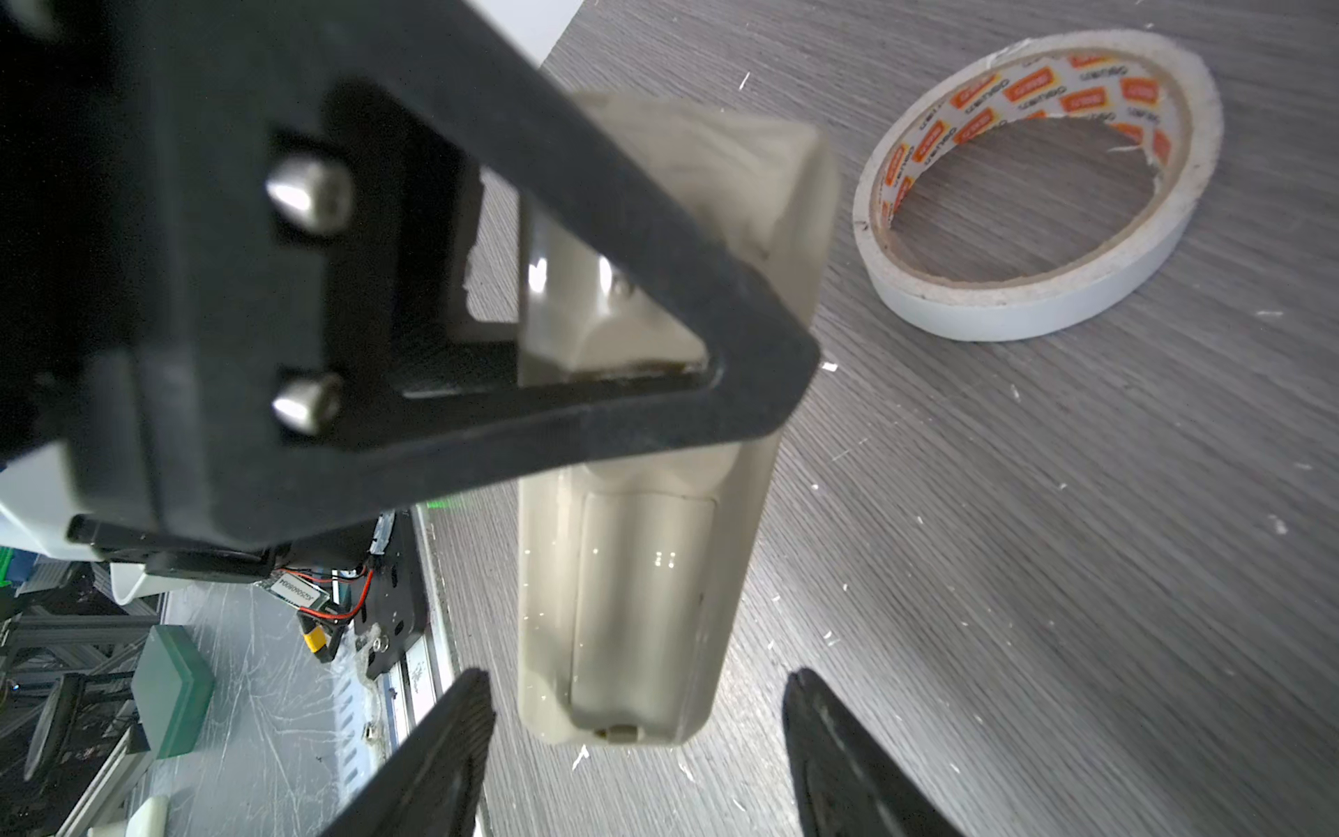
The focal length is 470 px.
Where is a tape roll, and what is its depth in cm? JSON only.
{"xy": [1123, 77], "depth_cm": 14.5}
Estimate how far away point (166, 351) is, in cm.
4.5
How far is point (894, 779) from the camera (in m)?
0.06
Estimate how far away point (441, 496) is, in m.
0.06
